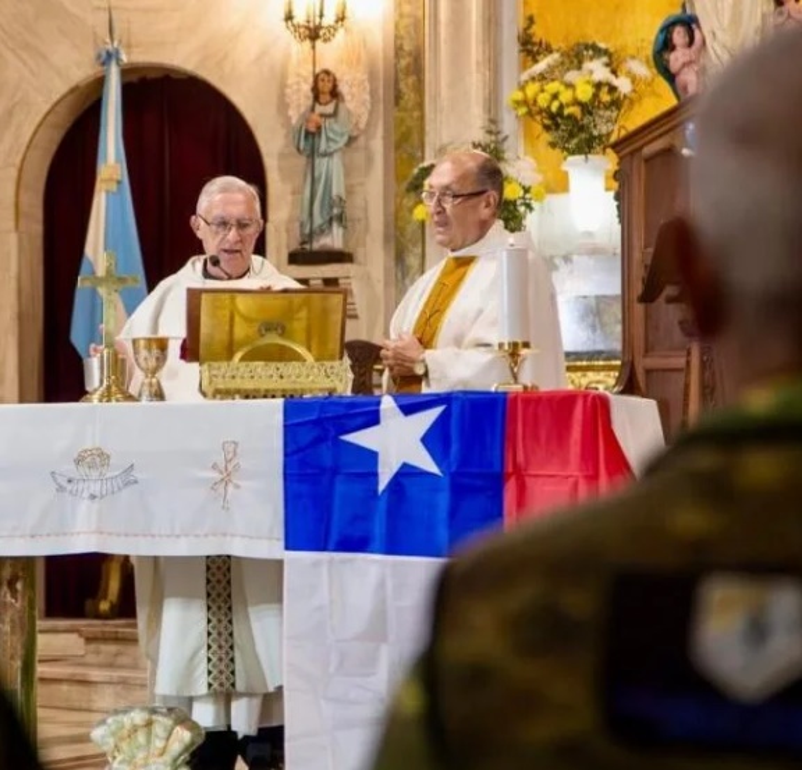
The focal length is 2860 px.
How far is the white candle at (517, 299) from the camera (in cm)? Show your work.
Edge pixels: (516, 245), (515, 342)
Real size across the line of sight ≈ 24.4 cm
Size in the image = √((516 − 515)² + (342 − 245)²) = 97 px
Depth = focal length × real size ÷ size in the image = 2860 × 24.4 ÷ 97 = 719.4 cm
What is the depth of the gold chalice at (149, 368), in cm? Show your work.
Edge pixels: (150, 336), (150, 402)
Real size across the line of sight ≈ 18.7 cm
Size in the image = 402 − 336 = 66 px
Depth = focal length × real size ÷ size in the image = 2860 × 18.7 ÷ 66 = 810.3 cm
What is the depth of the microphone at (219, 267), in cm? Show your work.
Edge pixels: (208, 255), (224, 280)
Real size across the line of sight ≈ 9.4 cm
Size in the image = √((224 − 208)² + (280 − 255)²) = 30 px
Depth = focal length × real size ÷ size in the image = 2860 × 9.4 ÷ 30 = 896.1 cm
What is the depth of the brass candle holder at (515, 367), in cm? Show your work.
Edge pixels: (515, 341), (515, 390)
Real size across the line of sight ≈ 12.5 cm
Size in the image = 390 − 341 = 49 px
Depth = focal length × real size ÷ size in the image = 2860 × 12.5 ÷ 49 = 729.6 cm
